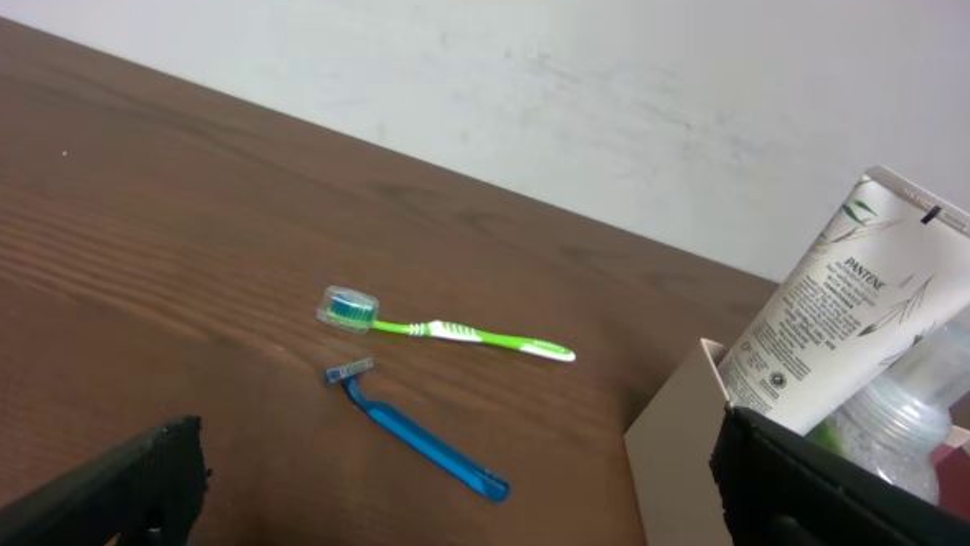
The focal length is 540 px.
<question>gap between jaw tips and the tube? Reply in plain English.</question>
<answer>The separation between the fingertips and the tube measures 230 mm.</answer>
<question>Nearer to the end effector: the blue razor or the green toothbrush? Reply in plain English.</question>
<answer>Comparing the green toothbrush with the blue razor, the fingertips are nearer to the blue razor.</answer>
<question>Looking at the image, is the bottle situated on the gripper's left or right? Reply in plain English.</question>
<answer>To bring the tool in line with the bottle, nudge it right.</answer>
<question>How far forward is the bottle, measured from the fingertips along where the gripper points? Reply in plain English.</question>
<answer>Along the tool axis, the bottle sits beyond the tool tip by 113 mm.</answer>
